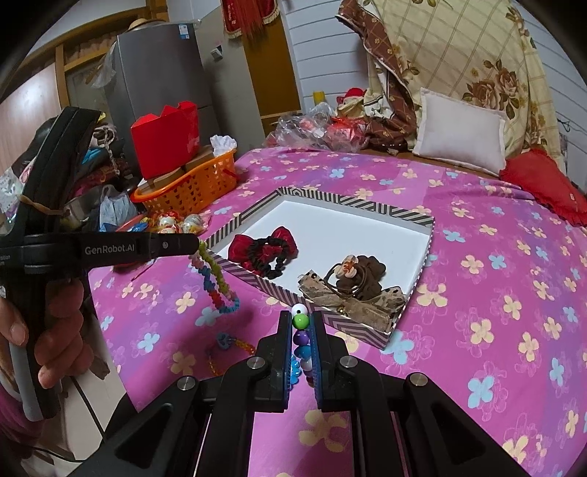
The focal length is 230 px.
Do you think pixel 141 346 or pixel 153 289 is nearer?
pixel 141 346

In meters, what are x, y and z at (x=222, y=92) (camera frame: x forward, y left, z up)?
(1.278, 0.545, 1.257)

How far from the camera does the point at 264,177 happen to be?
0.66 metres

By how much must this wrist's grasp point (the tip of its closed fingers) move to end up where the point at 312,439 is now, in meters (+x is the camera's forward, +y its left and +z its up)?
(0.030, -0.014, -0.127)

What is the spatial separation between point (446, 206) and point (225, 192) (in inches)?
22.78

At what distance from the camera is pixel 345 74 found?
856 millimetres

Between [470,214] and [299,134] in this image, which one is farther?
[299,134]

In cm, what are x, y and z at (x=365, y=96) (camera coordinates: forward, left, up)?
(80.1, -32.1, 75.3)

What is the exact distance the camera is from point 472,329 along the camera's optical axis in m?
0.20

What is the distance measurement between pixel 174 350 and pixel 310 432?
203mm

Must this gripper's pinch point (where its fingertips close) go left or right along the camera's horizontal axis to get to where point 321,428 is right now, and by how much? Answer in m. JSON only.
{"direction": "right", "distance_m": 0.023}

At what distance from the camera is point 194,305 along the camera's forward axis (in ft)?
1.03

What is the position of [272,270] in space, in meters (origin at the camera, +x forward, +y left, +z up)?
(0.327, 0.034, -0.014)

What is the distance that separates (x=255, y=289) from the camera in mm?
319

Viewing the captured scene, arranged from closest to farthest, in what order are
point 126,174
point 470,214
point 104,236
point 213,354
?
1. point 104,236
2. point 213,354
3. point 470,214
4. point 126,174

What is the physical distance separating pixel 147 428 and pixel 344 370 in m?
0.07

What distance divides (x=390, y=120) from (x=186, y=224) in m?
0.84

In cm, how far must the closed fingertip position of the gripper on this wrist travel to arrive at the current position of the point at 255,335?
14.9

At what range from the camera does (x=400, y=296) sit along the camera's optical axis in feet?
0.73

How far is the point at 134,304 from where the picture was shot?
1.109 feet

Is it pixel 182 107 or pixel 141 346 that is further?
pixel 182 107

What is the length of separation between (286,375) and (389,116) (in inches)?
40.12

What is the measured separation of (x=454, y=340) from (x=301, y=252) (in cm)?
25.5

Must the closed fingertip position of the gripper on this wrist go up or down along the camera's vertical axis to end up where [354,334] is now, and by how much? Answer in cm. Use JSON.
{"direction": "down", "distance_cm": 4.1}

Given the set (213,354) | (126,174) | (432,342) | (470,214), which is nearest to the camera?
(432,342)

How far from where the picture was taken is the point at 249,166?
72.7cm

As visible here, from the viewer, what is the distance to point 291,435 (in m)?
0.17
